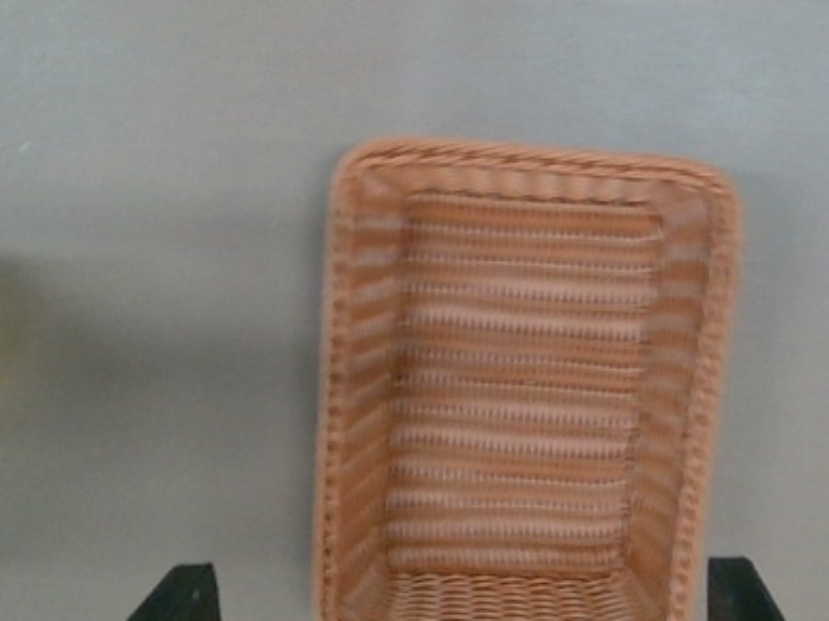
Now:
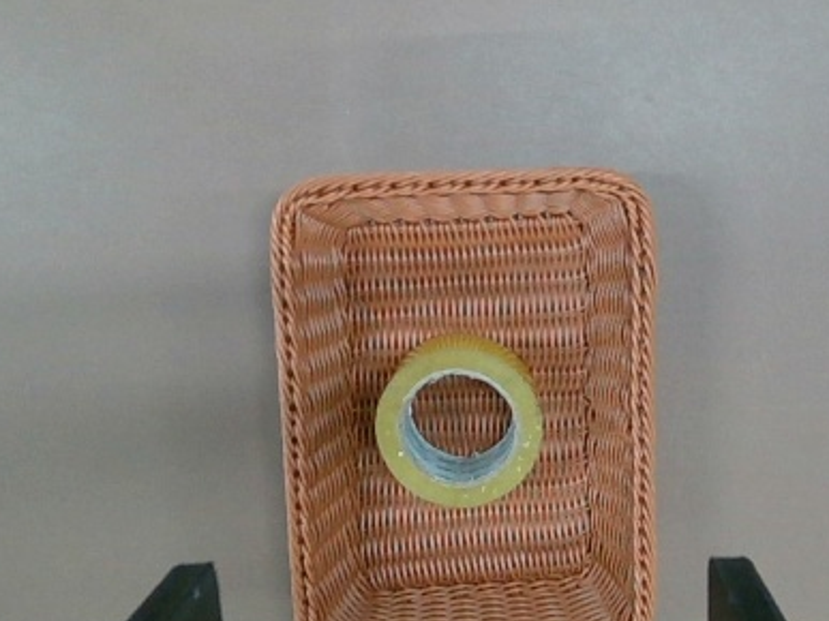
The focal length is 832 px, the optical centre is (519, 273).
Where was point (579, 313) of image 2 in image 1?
[639, 309]
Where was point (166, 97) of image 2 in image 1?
[229, 32]
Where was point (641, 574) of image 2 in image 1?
[678, 587]
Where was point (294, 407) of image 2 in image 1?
[336, 376]
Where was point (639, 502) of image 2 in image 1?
[685, 513]
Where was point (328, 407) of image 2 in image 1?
[371, 379]
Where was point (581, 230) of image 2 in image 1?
[655, 222]
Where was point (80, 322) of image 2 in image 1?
[113, 262]
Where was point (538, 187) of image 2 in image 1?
[622, 173]
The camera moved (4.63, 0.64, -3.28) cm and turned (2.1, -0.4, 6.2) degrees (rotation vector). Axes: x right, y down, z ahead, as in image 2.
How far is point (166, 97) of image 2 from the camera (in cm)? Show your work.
Same point in image 1: (229, 32)
Lens distortion: small
Corrected for the turn = (229, 32) rotated by (-2.1, 0.4, -6.2) degrees = (216, 97)
Parallax in x = 216 - 166 = 50 px
Pixels from centre = 216 - 519 = -303 px
Depth = (focal length × move right - pixels from centre × move ahead) / parallax = (832 × 4.63 - (-303) × (-3.28)) / 50 = (3852.16 - 993.84) / 50 = 2858.32 / 50 = 57.2 cm
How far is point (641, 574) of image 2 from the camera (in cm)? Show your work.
Same point in image 1: (678, 587)
Lens distortion: small
Corrected for the turn = (678, 587) rotated by (-2.1, 0.4, -6.2) degrees = (722, 603)
Parallax in x = 722 - 641 = 81 px
Pixels from centre = 722 - 519 = 203 px
Depth = (focal length × move right - pixels from centre × move ahead) / parallax = (832 × 4.63 - 203 × (-3.28)) / 81 = (3852.16 - (-665.84)) / 81 = 4518 / 81 = 55.8 cm
